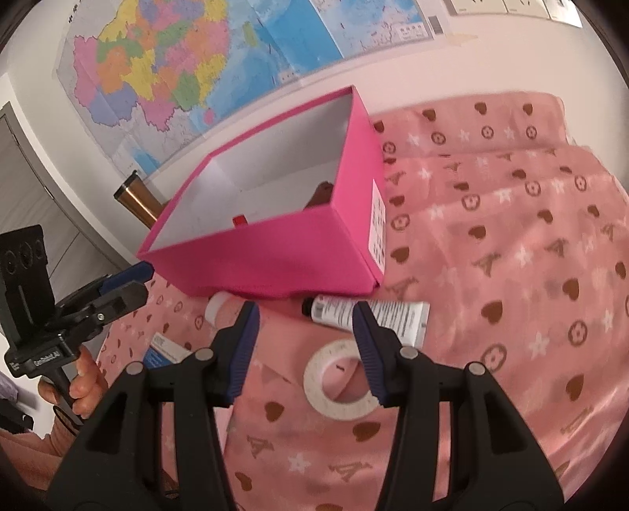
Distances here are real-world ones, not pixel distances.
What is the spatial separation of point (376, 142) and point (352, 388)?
0.916 feet

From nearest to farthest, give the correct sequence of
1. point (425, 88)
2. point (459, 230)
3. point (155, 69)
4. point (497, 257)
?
1. point (497, 257)
2. point (459, 230)
3. point (425, 88)
4. point (155, 69)

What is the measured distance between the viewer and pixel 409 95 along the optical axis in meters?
0.271

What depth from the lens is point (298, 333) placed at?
188 mm

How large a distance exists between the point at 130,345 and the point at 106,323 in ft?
1.027

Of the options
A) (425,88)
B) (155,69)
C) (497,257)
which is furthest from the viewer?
(155,69)

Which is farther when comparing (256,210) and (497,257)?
(256,210)

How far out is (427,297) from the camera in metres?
0.169

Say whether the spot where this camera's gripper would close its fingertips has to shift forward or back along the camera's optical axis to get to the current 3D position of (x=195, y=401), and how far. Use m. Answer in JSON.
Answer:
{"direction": "back", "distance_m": 0.075}

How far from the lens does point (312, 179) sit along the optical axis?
0.358m

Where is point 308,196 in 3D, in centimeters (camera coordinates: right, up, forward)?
(0.5, 7.1, 33.3)

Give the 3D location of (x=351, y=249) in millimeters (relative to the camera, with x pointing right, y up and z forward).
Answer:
(29, -1, 151)

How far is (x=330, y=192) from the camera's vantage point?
0.947 feet

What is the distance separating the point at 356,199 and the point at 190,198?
0.303 metres

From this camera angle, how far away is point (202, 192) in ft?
1.259

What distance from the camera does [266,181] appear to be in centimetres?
43.1

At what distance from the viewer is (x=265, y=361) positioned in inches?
7.29

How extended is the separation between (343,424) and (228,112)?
1.554 feet

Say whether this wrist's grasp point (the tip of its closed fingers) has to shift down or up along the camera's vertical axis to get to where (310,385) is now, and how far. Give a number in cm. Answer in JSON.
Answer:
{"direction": "down", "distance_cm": 6.0}

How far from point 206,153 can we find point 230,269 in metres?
0.373

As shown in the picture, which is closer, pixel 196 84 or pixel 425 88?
pixel 425 88

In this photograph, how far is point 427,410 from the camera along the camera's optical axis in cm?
4.9

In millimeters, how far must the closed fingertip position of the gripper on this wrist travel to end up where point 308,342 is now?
64

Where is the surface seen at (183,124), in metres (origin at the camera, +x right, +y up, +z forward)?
(-0.257, 0.261, 0.419)

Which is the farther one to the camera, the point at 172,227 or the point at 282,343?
the point at 172,227

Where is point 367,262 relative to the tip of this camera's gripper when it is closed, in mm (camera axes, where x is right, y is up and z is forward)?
(42, 26, 35)

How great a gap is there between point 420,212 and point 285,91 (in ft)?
0.899
